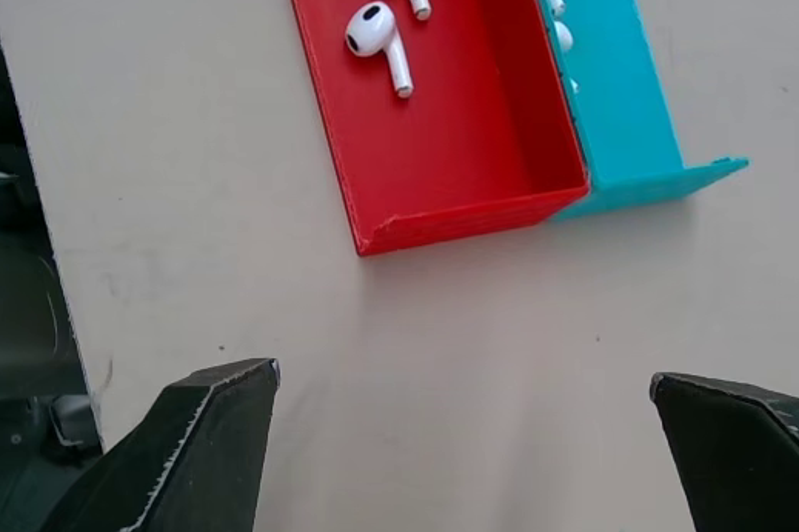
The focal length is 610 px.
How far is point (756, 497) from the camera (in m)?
0.075
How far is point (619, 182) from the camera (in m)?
0.198
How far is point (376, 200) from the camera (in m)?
0.199
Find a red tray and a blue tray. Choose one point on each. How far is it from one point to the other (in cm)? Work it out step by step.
Red tray: at (473, 156), depth ≈ 21.3 cm
Blue tray: at (624, 113), depth ≈ 23.4 cm
Gap in the image plane ≈ 6.5 cm
Depth gap = 23.4 - 21.3 = 2.1 cm
Total distance = √(gap in the image plane² + depth gap²) = √(6.5² + 2.1²) = 6.8 cm
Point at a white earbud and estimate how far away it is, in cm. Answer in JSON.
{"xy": [370, 33], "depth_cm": 19.7}
